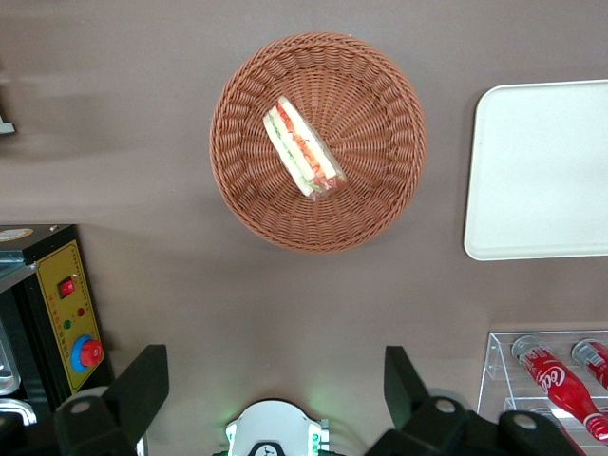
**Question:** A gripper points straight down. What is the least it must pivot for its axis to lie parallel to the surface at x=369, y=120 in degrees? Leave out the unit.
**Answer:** 90

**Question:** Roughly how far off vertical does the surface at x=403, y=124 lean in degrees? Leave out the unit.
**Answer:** 27

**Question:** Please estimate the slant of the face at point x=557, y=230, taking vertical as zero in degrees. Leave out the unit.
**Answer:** 89

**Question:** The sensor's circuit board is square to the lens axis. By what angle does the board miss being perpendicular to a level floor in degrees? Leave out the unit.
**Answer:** 71

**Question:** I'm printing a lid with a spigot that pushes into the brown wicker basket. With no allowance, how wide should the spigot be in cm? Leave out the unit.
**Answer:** 27.3

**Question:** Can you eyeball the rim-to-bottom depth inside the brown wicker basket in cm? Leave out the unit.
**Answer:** 4.5

